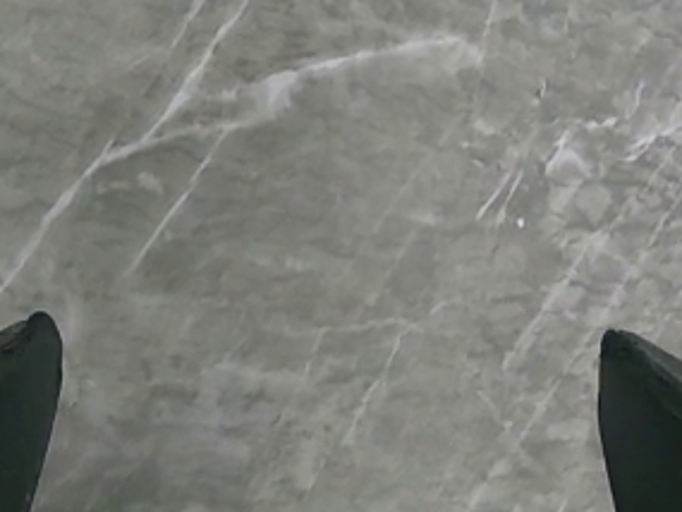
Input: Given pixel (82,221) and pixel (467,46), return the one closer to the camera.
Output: pixel (82,221)
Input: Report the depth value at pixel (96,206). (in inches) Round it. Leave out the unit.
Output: 12
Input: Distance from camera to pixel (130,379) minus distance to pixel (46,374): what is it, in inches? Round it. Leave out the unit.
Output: 6
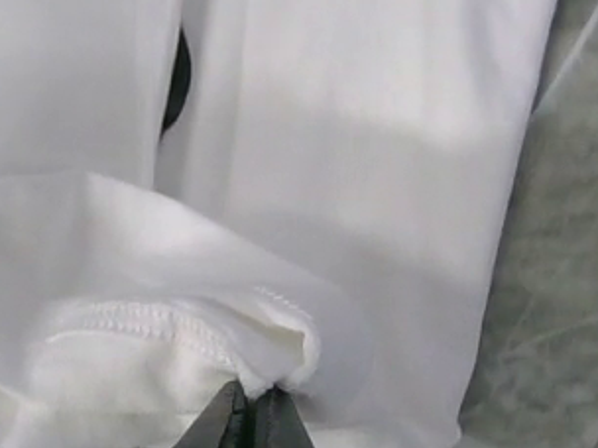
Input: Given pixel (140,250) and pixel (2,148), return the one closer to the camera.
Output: pixel (140,250)
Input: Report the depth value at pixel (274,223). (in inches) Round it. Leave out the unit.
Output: 11
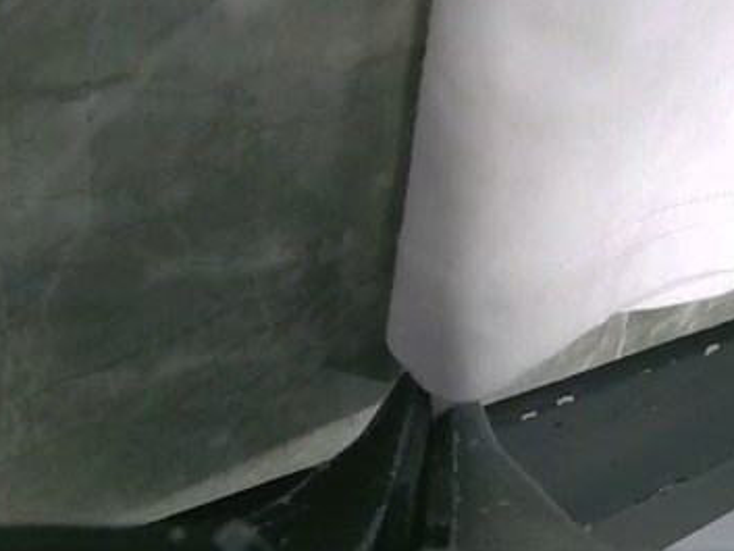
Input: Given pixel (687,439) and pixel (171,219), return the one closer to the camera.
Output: pixel (171,219)
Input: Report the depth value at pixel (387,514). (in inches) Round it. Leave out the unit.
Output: 3
